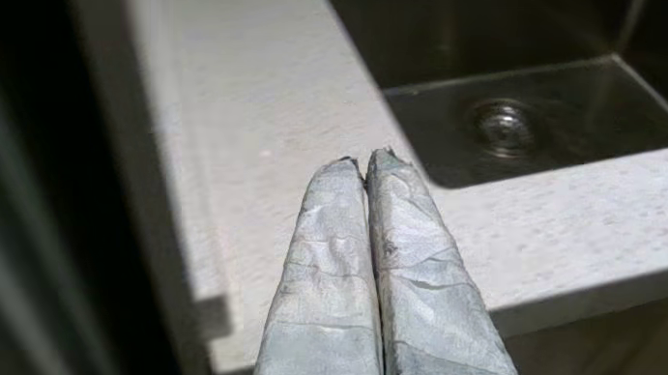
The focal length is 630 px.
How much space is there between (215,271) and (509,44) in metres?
0.698

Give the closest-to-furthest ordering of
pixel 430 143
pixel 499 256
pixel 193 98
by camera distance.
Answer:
pixel 499 256 → pixel 193 98 → pixel 430 143

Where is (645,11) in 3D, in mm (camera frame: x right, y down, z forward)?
(433, -245, 899)

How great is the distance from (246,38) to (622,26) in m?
0.630

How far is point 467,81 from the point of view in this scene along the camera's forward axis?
0.901m

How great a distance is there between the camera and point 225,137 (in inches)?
18.51

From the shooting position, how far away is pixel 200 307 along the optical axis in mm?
315

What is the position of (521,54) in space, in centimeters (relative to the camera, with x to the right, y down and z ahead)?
(27.1, -19.1, 92.8)

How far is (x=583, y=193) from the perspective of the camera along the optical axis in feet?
1.444

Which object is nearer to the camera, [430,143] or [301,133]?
[301,133]

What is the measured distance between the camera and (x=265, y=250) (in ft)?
1.299

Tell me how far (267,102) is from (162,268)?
0.257 m

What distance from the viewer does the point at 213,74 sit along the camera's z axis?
527 millimetres

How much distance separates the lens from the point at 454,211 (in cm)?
42.5

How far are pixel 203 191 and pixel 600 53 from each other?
29.61 inches

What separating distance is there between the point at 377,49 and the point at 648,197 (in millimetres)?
468

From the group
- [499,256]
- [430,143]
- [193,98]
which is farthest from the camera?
[430,143]

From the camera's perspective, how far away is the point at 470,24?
865 mm

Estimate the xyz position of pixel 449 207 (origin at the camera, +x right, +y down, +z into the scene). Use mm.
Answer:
(78, 14, 428)

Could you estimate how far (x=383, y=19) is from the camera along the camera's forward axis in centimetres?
81.2

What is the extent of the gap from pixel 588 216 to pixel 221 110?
0.278 metres

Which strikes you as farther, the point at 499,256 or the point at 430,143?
the point at 430,143
